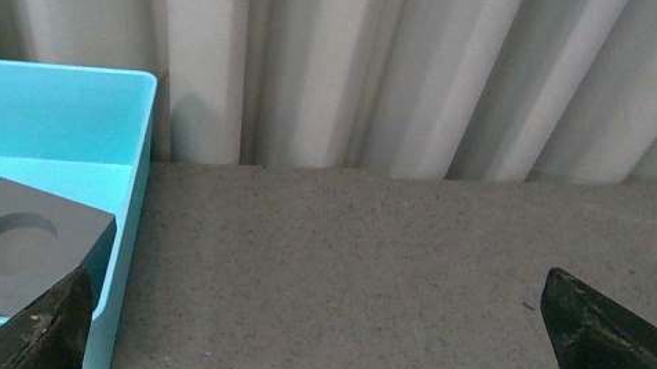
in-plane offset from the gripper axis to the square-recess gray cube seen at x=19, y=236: 166 millimetres to the left / 151 millimetres down.
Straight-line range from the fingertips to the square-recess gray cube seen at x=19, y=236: 304 millimetres.
